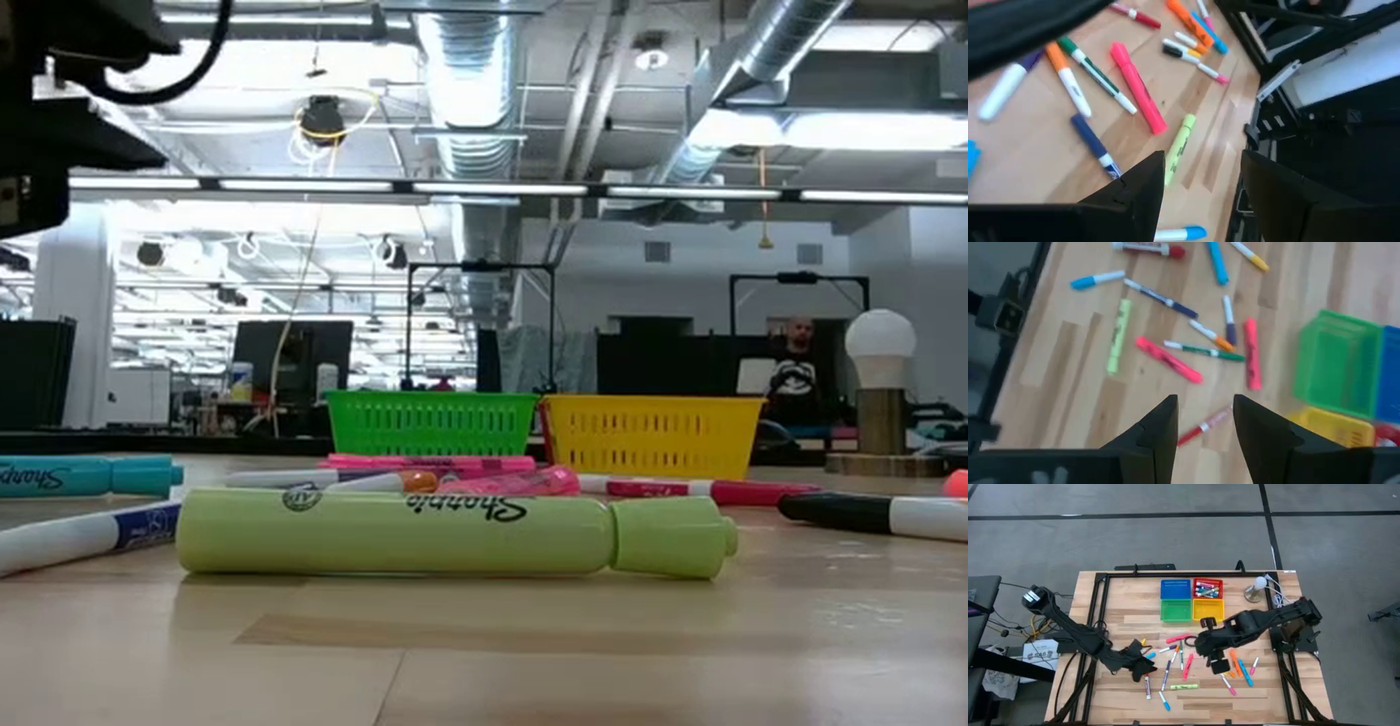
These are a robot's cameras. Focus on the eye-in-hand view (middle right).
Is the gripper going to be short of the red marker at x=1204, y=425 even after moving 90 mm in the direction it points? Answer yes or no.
yes
